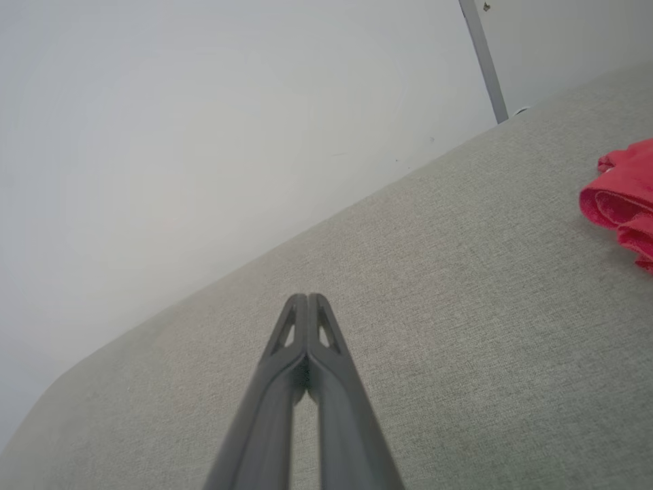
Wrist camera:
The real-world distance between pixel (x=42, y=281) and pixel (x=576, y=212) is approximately 81.4 centimetres.
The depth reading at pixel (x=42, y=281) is 60.5 centimetres.
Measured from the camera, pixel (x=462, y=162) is 37.2 centimetres away.
